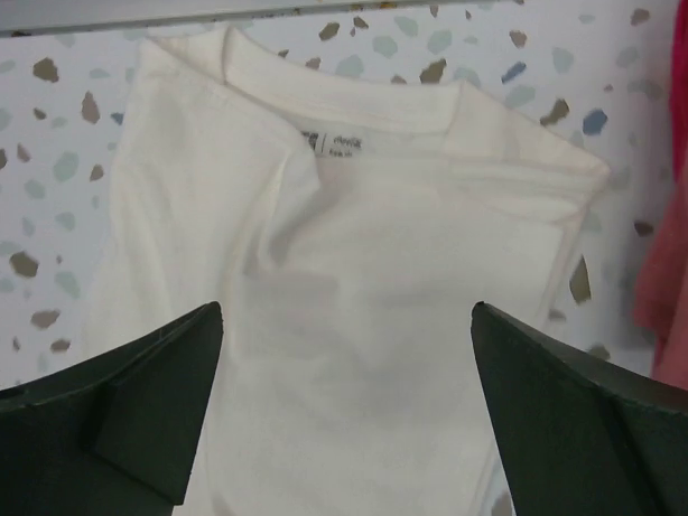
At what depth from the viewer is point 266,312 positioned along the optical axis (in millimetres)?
268

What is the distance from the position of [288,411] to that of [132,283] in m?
0.126

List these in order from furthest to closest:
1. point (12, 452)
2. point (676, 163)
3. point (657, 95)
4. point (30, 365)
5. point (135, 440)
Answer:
1. point (30, 365)
2. point (657, 95)
3. point (676, 163)
4. point (135, 440)
5. point (12, 452)

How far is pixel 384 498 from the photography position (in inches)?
10.18

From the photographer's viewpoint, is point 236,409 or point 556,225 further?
point 236,409

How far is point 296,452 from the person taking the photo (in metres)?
0.265

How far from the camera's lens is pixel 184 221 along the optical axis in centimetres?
27.5

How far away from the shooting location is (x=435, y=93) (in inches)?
10.15

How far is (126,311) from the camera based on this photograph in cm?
27.8

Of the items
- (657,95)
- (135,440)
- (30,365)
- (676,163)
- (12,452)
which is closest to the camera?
(12,452)

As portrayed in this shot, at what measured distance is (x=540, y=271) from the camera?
250 mm

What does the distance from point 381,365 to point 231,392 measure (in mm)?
94

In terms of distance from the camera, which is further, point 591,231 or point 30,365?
point 30,365

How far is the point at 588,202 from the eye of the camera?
0.247 m

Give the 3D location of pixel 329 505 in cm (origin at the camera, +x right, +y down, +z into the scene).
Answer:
(-0.8, 14.9, 26.2)

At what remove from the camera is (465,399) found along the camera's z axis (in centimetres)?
25.4

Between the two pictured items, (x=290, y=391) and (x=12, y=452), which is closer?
(x=12, y=452)

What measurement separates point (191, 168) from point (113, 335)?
11.7 centimetres

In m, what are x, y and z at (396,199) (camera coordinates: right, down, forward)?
(0.031, -0.034, 0.260)

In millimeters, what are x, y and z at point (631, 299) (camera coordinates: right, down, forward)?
(162, 23, 244)

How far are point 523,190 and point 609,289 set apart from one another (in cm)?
7.3

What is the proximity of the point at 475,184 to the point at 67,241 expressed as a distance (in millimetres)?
258

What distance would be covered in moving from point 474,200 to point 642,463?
205mm
